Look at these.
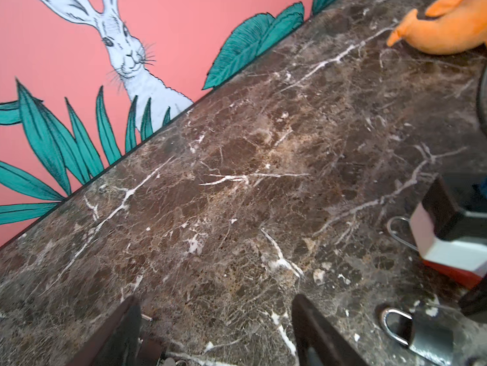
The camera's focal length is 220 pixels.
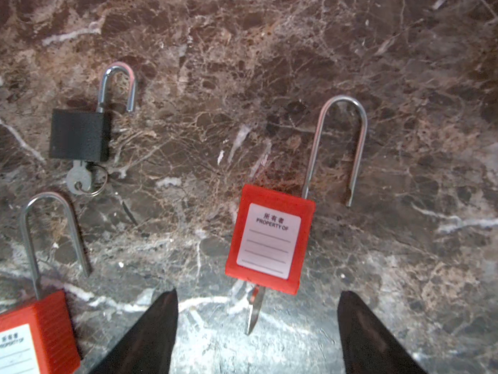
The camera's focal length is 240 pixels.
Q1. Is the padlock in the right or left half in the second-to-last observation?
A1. right

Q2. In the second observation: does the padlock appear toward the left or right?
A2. left

